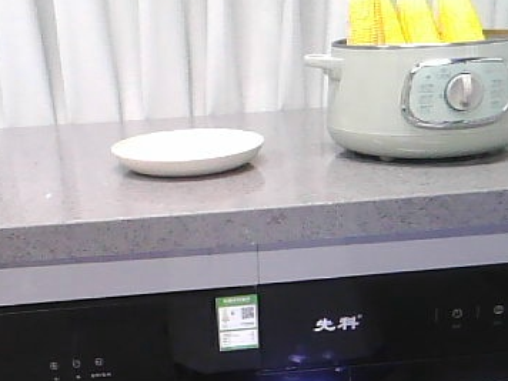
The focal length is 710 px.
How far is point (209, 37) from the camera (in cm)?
125.2
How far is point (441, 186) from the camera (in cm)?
75.4
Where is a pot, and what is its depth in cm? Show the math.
Position in the image: (408, 99)
Endpoints: (429, 44), (436, 157)
Size in the image = sqrt((436 - 429)^2 + (157 - 44)^2) = 113 px
True size ≈ 12.4 cm
Distance = focal length * true size / size in the image = 710 * 12.4 / 113 = 77.9 cm
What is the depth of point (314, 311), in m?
0.780
